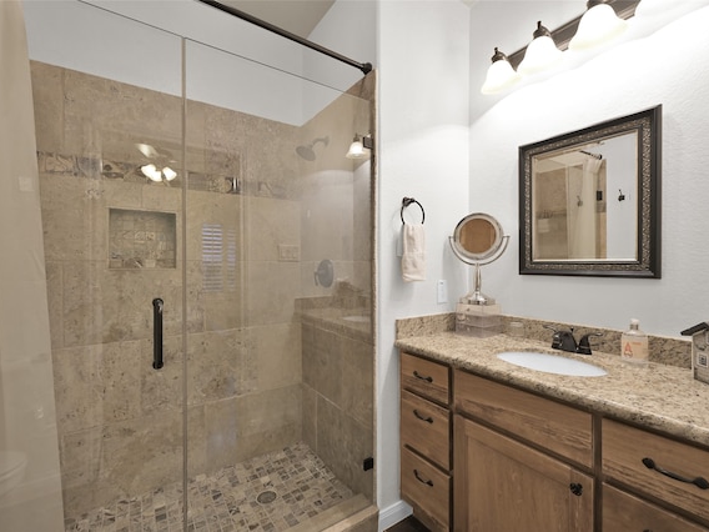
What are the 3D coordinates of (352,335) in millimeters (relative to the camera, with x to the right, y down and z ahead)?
(-8, 365, 1713)

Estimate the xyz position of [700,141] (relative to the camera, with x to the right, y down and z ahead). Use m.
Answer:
(1.23, -0.44, 1.12)

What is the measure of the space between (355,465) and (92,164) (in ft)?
6.11

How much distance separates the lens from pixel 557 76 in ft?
5.00

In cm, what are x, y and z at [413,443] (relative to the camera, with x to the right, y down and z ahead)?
(28, 84, 153)

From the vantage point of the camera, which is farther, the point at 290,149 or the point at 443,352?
the point at 290,149

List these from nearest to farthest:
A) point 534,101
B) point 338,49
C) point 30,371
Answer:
point 30,371 → point 534,101 → point 338,49

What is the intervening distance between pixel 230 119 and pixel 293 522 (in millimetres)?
1941

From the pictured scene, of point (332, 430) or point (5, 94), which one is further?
point (332, 430)

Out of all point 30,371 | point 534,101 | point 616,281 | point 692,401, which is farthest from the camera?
point 534,101

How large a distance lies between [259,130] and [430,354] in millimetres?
1366

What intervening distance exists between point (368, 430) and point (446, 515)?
0.47 m

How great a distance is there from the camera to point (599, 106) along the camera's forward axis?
1378 mm

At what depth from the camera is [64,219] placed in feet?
4.53

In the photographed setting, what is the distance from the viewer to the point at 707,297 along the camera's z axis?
43.7 inches

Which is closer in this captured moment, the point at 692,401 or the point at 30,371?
the point at 692,401

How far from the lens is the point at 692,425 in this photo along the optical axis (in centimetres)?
72

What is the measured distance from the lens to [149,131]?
4.82 ft

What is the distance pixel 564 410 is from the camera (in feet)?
3.16

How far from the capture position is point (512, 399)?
111cm

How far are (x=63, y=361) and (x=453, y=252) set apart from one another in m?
1.93

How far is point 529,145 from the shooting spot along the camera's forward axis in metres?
1.62

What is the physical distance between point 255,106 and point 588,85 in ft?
5.08
